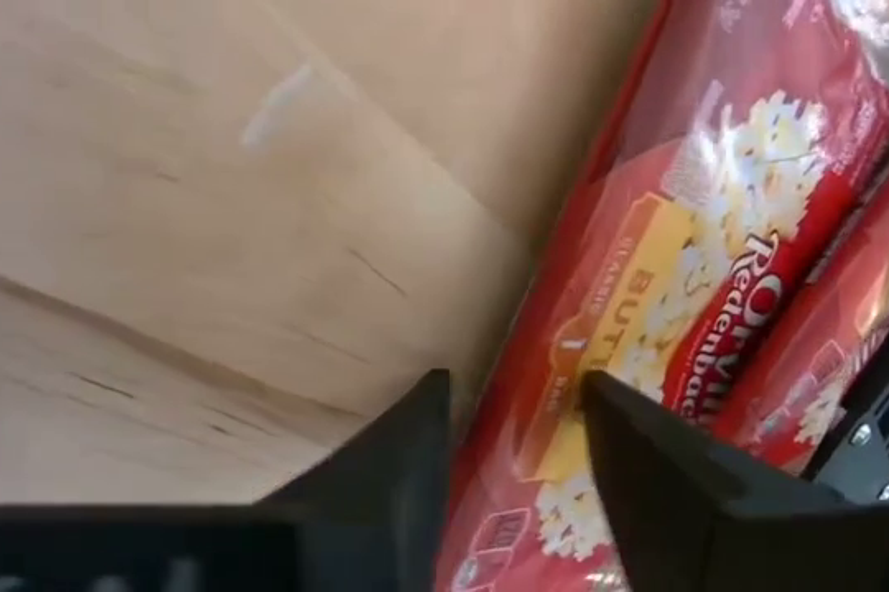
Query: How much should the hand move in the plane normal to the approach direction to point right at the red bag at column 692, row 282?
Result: 3.4 cm to the right / 2.1 cm up
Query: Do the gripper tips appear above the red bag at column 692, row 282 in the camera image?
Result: nope
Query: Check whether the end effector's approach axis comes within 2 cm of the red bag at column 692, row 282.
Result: nope
